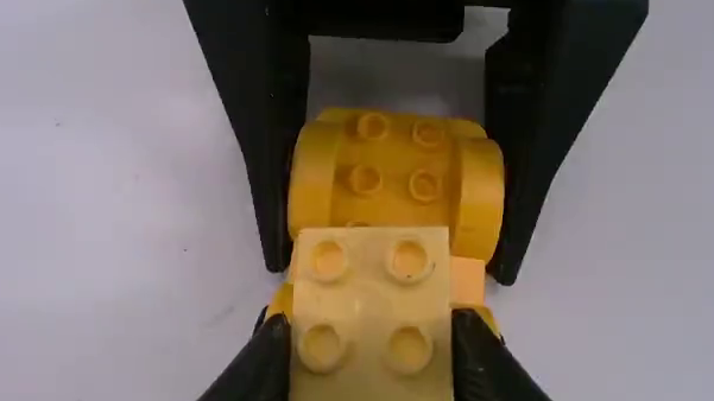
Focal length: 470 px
The three-part move needed to put the fingertips on the pale yellow four-stud brick seen at (x=370, y=392) is 0.1 cm left, 0.1 cm down and 1.2 cm back.
